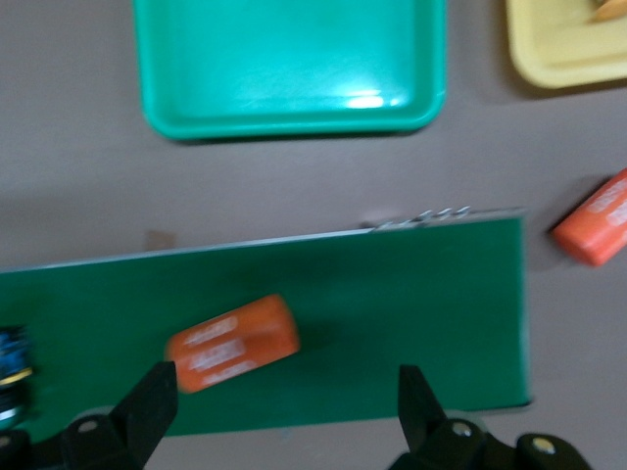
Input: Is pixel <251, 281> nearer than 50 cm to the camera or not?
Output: yes
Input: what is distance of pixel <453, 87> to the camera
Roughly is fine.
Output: 33 cm
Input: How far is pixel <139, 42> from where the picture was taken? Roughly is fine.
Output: 31 cm
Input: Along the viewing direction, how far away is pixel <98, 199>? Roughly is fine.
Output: 35 cm
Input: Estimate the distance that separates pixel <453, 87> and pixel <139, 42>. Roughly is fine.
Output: 27 cm
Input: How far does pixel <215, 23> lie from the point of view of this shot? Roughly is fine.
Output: 33 cm
